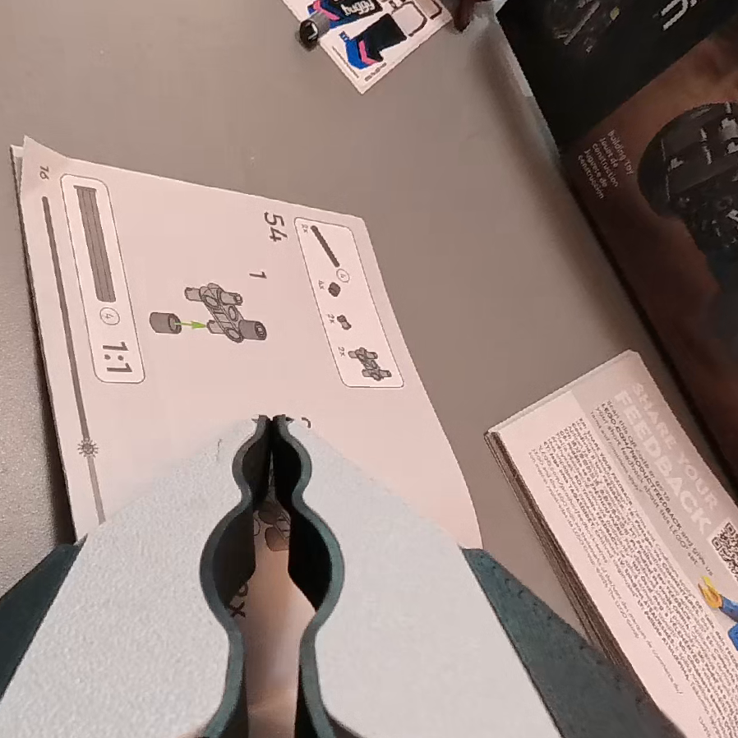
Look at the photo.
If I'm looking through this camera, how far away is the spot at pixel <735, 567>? 0.256 metres
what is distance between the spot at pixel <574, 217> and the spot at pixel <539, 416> 0.108 metres
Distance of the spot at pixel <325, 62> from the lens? 0.241 metres
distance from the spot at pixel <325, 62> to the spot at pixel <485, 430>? 0.133 metres
